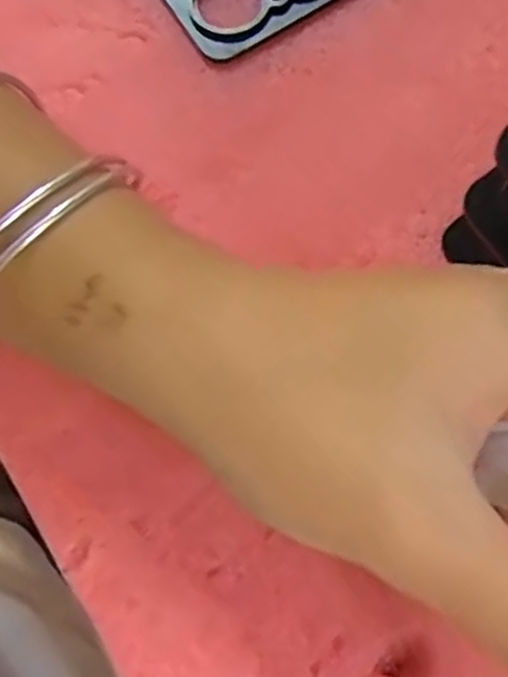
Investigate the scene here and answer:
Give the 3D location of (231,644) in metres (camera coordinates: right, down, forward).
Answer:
(-0.005, 0.076, 0.203)

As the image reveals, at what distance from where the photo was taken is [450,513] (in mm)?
134

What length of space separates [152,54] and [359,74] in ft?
0.23

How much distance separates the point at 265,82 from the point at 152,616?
156 mm

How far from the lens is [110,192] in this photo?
17.0cm

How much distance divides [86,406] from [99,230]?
0.202ft

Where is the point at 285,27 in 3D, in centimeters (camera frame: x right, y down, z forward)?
(1.0, -10.2, 22.7)

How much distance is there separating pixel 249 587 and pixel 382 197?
115 mm

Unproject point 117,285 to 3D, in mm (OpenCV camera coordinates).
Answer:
(-29, -12, 159)

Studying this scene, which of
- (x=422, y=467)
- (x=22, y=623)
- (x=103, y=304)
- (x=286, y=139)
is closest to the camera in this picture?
(x=422, y=467)

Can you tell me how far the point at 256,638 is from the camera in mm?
203

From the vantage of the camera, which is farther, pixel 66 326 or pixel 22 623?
pixel 22 623

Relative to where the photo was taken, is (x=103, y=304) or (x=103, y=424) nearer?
(x=103, y=304)

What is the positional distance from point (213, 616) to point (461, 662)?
64mm

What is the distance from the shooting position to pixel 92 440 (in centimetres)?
20.9

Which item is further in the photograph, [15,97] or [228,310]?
[15,97]

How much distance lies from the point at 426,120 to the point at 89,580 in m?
0.17

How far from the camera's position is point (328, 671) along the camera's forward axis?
7.93 inches

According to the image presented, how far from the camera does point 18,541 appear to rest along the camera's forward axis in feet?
1.60

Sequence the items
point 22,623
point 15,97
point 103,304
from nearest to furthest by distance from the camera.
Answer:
point 103,304 → point 15,97 → point 22,623

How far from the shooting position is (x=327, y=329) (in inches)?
5.93

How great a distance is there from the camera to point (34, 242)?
0.16 metres

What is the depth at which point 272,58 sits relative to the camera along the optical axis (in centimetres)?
22.6
